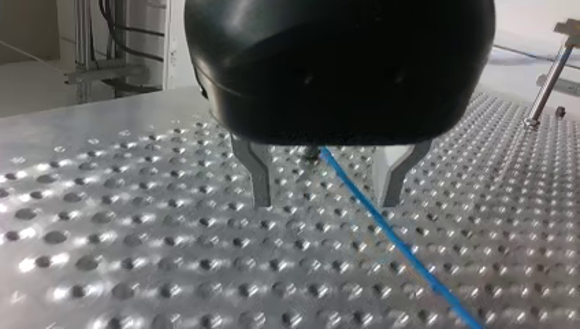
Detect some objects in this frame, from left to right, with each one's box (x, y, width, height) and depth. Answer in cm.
- metal post: [74, 0, 18, 103]; 173.0 cm
- metal post: [524, 44, 49, 83]; 43.1 cm

